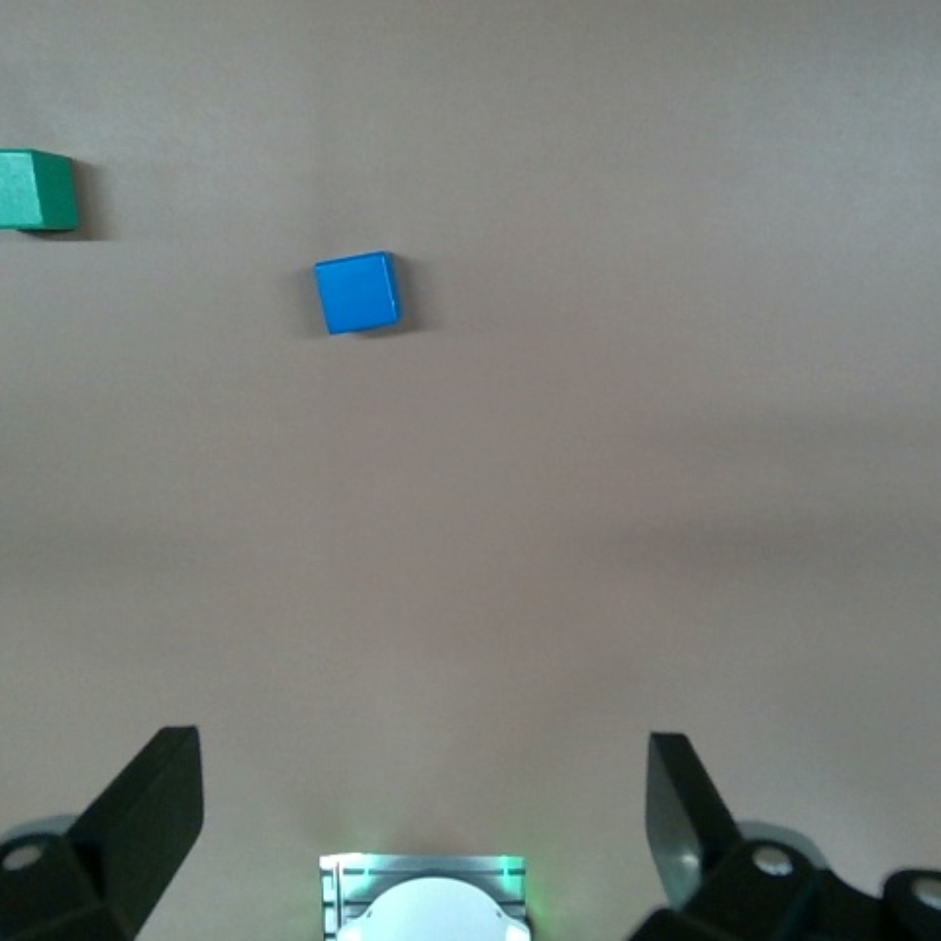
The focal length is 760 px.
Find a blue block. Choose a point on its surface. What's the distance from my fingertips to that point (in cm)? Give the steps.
Where the fingertips would meet: at (433, 750), depth: about 16.4 cm
Blue block: at (357, 293), depth: about 52.4 cm
Forward = object depth - fingertip depth = 52.4 - 16.4 = 36.0 cm
Right of the fingertips: about -7.6 cm
Down from the fingertips: about -18.4 cm
Total distance = sqrt(forward^2 + right^2 + down^2) = sqrt(36.0^2 + (-7.6)^2 + (-18.4)^2) = 41.1 cm
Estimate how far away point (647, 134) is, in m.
0.541
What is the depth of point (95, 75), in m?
0.522
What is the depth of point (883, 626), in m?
0.658
